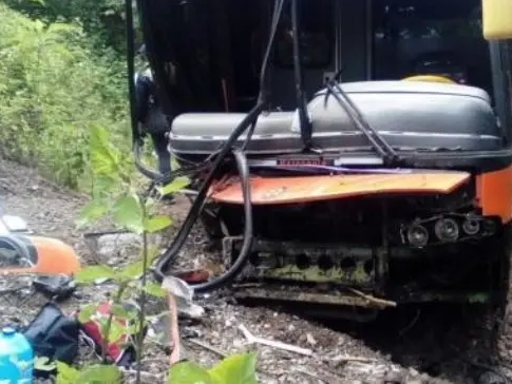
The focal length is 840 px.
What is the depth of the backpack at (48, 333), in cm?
325.0
